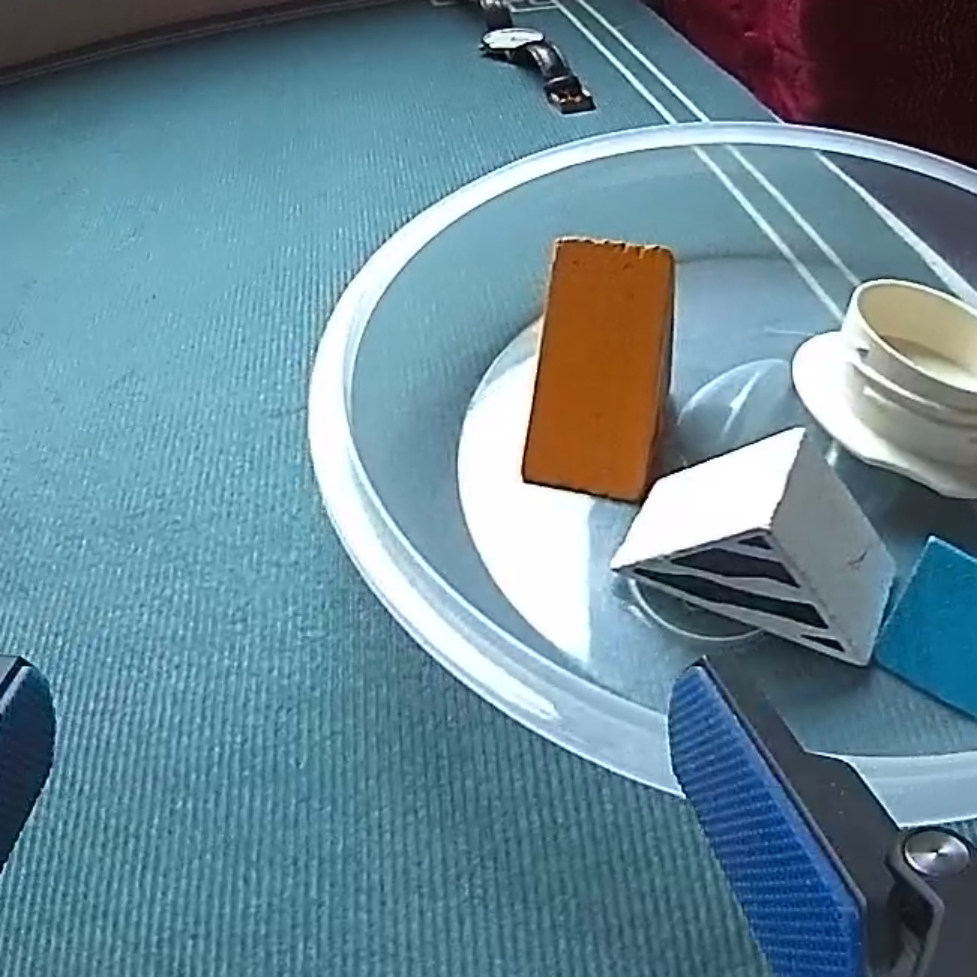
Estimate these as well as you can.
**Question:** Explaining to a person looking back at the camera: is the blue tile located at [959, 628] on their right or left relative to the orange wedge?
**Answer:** left

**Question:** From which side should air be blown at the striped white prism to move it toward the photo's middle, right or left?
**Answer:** right

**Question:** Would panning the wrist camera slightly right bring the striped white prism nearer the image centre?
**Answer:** yes

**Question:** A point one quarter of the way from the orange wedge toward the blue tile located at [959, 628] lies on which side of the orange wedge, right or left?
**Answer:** right

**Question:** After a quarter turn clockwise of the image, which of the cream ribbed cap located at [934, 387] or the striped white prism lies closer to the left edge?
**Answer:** the striped white prism

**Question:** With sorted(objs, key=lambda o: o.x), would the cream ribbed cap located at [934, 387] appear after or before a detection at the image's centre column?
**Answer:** after

